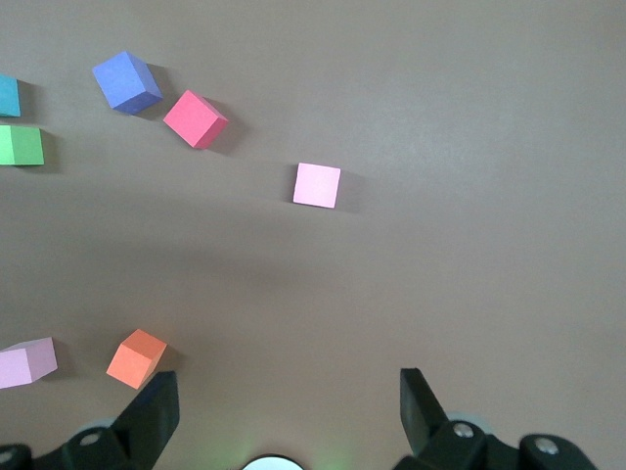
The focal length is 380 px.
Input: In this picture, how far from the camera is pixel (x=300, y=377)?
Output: 26.8 inches
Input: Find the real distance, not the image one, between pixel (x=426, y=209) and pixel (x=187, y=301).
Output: 17.3 inches
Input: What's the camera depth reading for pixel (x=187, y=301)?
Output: 26.2 inches
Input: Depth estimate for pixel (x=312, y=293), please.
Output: 25.6 inches
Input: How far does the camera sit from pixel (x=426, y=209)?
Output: 24.2 inches
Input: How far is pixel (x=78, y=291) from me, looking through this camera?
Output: 26.5 inches
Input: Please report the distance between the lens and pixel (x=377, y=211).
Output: 24.4 inches
